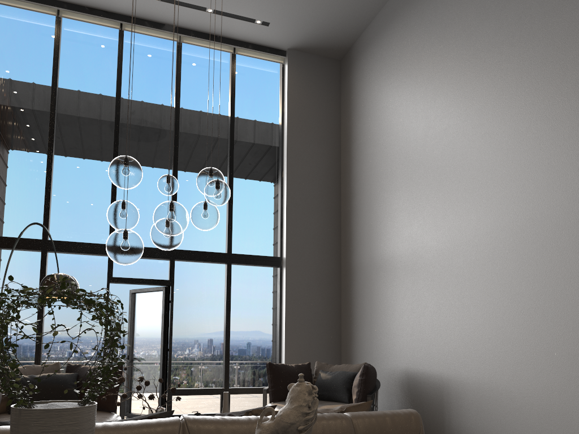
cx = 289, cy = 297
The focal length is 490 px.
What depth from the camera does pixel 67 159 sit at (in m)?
7.05

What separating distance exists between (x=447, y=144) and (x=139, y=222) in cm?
439

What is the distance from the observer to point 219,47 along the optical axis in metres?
7.83

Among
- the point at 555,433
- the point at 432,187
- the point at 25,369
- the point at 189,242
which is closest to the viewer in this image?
the point at 555,433

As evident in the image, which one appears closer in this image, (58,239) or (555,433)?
(555,433)

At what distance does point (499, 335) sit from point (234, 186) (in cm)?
477

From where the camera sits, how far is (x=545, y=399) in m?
4.16

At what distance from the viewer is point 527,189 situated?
445cm

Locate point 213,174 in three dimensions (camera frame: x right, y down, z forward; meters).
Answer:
(-0.57, -0.92, 3.70)

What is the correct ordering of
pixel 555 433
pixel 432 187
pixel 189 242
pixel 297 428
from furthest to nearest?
pixel 189 242, pixel 432 187, pixel 555 433, pixel 297 428

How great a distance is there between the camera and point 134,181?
354 centimetres

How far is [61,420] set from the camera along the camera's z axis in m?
1.27

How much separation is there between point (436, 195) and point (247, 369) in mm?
3799

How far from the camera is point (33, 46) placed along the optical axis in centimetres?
704

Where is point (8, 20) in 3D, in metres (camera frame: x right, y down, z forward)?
(-3.96, -3.91, 6.97)

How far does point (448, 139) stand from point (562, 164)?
167 cm

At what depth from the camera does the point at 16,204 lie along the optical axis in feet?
22.2

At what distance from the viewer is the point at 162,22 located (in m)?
7.47

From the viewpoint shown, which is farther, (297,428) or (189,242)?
(189,242)

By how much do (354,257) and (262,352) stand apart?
6.73 feet

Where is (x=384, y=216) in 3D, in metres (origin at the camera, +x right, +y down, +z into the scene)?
(1.30, -1.11, 6.82)

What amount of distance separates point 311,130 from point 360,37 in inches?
61.8

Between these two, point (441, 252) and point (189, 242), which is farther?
point (189, 242)
